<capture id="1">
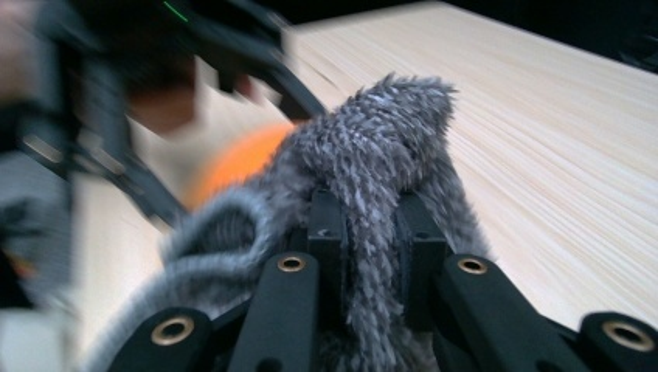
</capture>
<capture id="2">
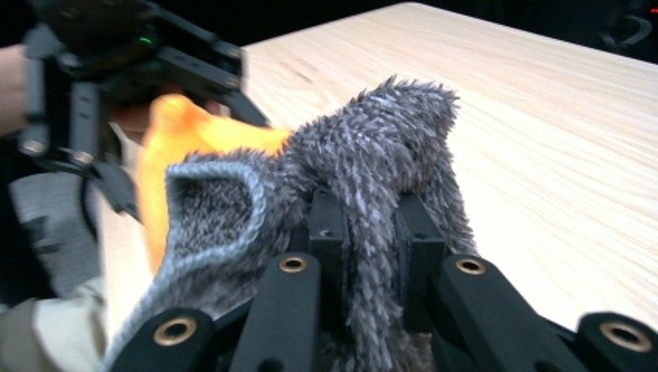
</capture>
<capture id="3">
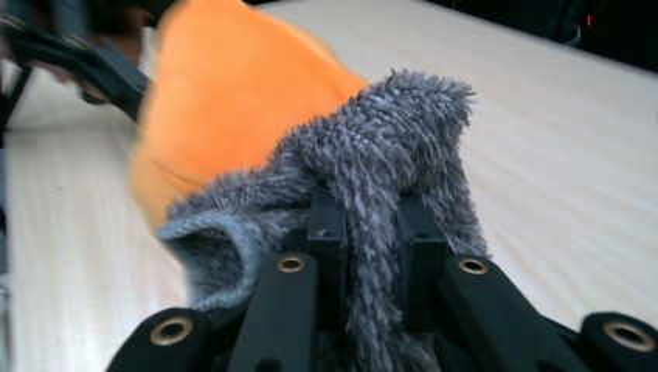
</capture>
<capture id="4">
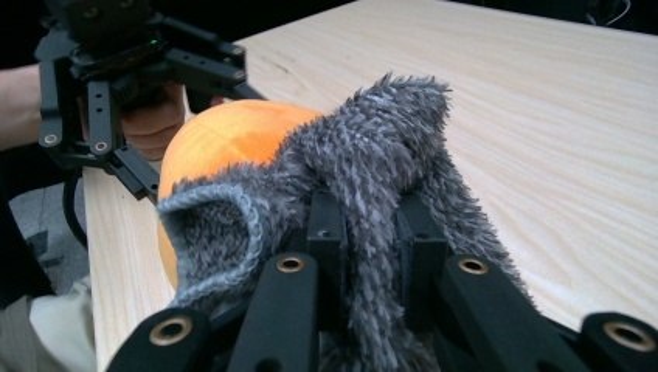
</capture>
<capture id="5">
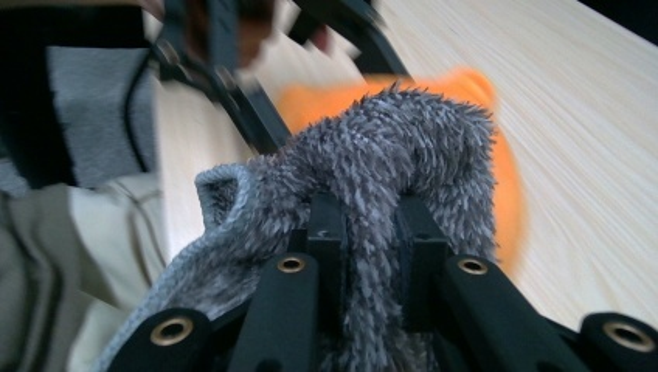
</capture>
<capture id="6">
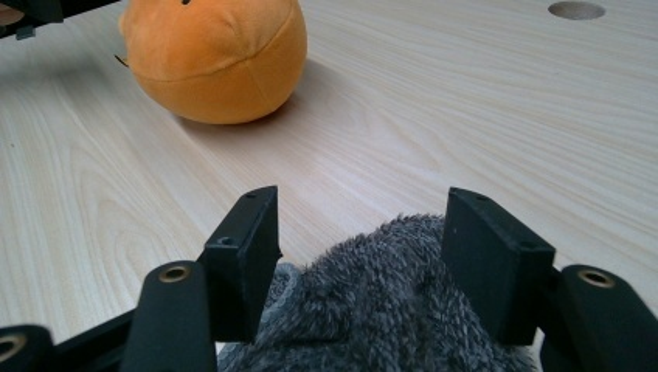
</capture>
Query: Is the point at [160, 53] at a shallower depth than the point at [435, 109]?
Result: Yes
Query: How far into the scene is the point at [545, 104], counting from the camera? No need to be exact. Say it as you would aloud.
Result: Twenty-four centimetres
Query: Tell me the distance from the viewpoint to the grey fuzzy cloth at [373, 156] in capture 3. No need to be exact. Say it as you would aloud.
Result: Nine centimetres
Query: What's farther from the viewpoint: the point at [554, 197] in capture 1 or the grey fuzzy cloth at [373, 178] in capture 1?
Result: The point at [554, 197] in capture 1
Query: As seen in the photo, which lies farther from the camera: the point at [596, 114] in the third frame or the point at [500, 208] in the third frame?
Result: The point at [596, 114] in the third frame
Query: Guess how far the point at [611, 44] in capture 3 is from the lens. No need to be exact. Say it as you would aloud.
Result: One hundred forty-three centimetres
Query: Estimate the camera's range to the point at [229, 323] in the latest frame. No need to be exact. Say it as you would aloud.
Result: Seven centimetres
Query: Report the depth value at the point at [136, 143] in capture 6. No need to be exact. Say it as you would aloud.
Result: Twenty-six centimetres
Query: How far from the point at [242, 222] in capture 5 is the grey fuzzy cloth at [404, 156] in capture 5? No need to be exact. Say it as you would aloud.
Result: Five centimetres
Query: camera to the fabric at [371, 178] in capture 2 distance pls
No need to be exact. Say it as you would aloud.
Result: Nine centimetres
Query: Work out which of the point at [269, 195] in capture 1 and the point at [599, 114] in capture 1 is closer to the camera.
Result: The point at [269, 195] in capture 1
